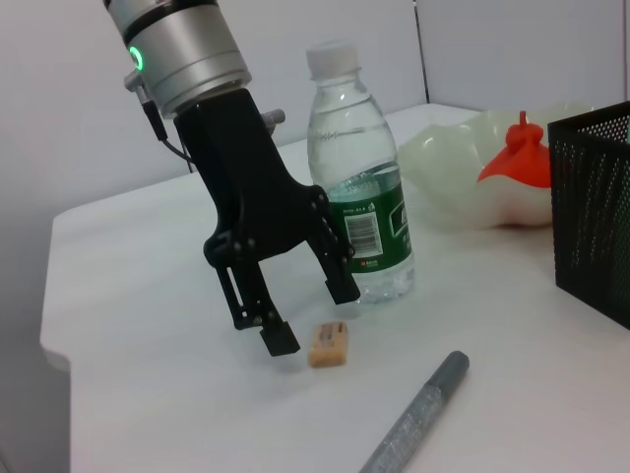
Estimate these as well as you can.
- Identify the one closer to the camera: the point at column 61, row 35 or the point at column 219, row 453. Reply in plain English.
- In the comparison between the point at column 61, row 35 and the point at column 219, row 453, the closer to the camera is the point at column 219, row 453.
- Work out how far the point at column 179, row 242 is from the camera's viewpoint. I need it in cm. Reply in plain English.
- The z-distance from the camera to the point at column 179, row 242 is 61.6 cm.
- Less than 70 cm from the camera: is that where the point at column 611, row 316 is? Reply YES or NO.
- YES.
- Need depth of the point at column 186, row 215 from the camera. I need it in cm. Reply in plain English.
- The point at column 186, row 215 is at a depth of 69.4 cm.
